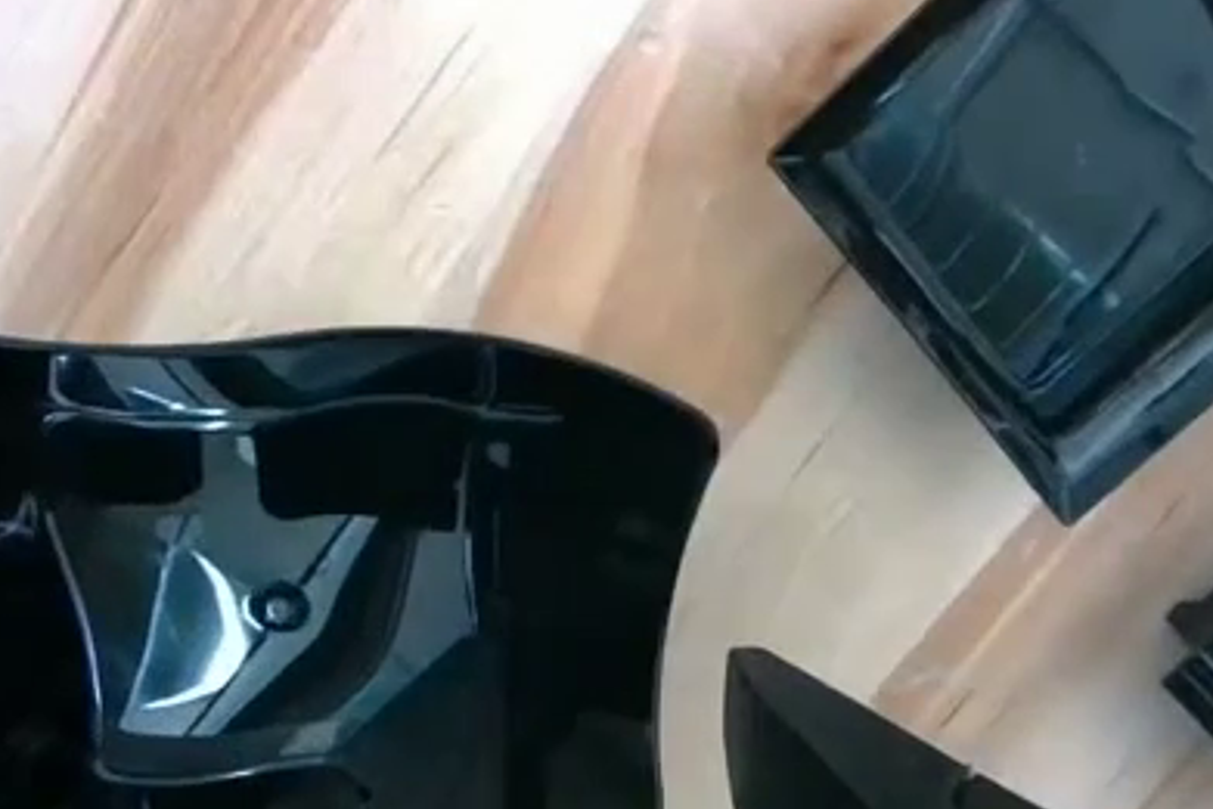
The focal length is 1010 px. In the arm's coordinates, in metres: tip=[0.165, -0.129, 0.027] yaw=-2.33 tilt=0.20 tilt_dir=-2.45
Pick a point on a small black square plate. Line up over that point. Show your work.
Small black square plate: pixel (1158, 128)
Spot straight below the gripper: (570, 577)
Error right in the picture ≈ 0.066 m
Error up in the picture ≈ 0.057 m
Picture right, in the arm's axes = (cos(yaw), sin(yaw)) = (cos(-2.33), sin(-2.33)) = (-0.688, -0.725)
Picture up, in the arm's axes = (-sin(yaw), cos(yaw)) = (0.725, -0.688)
Move = error right * picture right + error up * picture up = 0.066 * (-0.688, -0.725) + 0.057 * (0.725, -0.688) = (-0.004, -0.087) m
Target = tip + move = (0.165, -0.129) + (-0.004, -0.087) = (0.161, -0.216) m
Length of the move = sqrt((-0.004)^2 + (-0.087)^2) = 0.087 m
Lined up before moving (within 0.02 m)? 0.087 >= 0.02, so no
